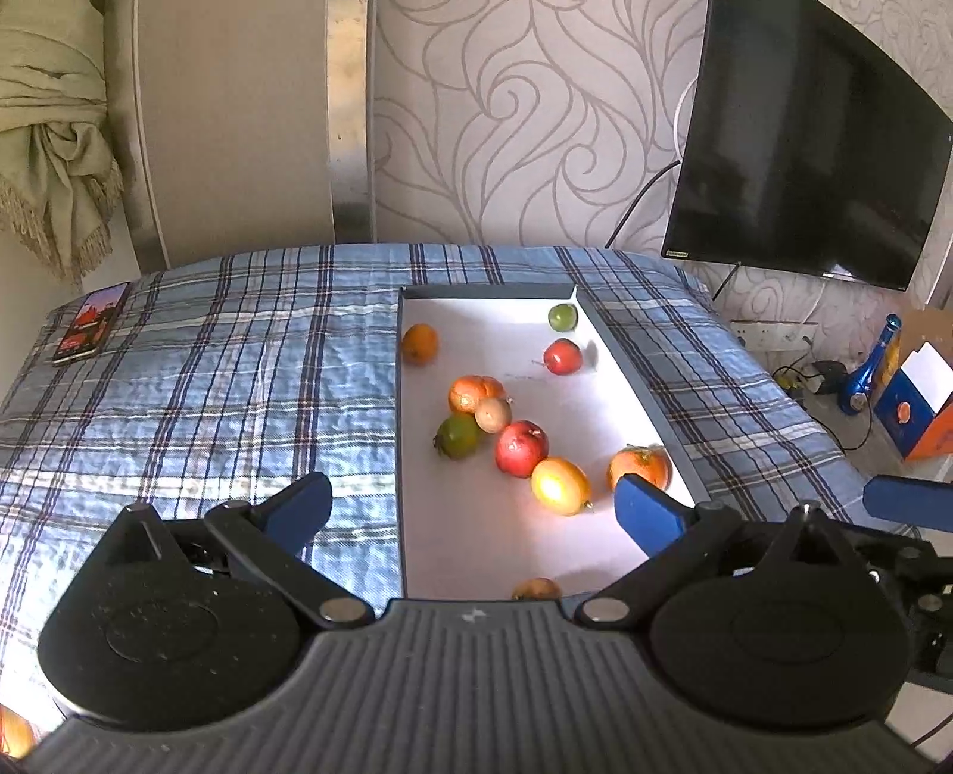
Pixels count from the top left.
If you rotated the image a full 360 degrees, which side of the green fruit @ (x=458, y=436) would the dark TV be on, right or left?
=> Right
If this photo were converted to a disparity image with closer points shown lighter, which would be darker, the green fruit @ (x=458, y=436) or the dark TV?
=> The dark TV
Scanning this photo from top to bottom, which do you reach first, the green fruit @ (x=458, y=436) or the dark TV?
=> The dark TV
Once the photo is flipped top to bottom, which side of the frame holds the dark TV, right or left?
=> Right
Would the dark TV need a longer hook than the green fruit @ (x=458, y=436) to pull it in to the camera?
=> Yes
